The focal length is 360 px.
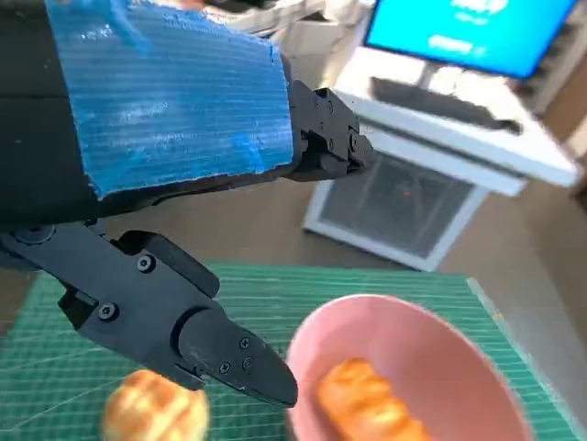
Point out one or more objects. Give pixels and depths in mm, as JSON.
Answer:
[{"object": "bowl", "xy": [459, 368], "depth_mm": 336}, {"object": "roll", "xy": [371, 408], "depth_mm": 304}, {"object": "bun", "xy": [154, 410], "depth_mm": 261}]

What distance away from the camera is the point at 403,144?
104.6 centimetres

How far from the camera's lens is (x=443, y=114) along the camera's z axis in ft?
3.397

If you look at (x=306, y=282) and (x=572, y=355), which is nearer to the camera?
(x=306, y=282)

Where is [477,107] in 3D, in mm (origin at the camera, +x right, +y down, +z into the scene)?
(577, -358, 1113)

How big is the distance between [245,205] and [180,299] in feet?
5.426

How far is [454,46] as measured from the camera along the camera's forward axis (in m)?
1.037

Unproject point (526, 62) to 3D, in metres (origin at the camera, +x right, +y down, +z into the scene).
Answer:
(0.709, -0.486, 1.077)

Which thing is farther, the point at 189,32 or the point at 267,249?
the point at 267,249

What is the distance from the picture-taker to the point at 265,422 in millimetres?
322

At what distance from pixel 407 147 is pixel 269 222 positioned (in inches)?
31.44

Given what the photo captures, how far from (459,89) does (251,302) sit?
1.206 meters

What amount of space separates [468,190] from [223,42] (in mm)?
1448

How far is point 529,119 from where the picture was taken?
4.020 ft

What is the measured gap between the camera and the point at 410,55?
1.052 metres

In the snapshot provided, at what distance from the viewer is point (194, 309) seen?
90 mm

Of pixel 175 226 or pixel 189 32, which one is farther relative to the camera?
pixel 175 226

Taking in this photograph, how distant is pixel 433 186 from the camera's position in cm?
138.7
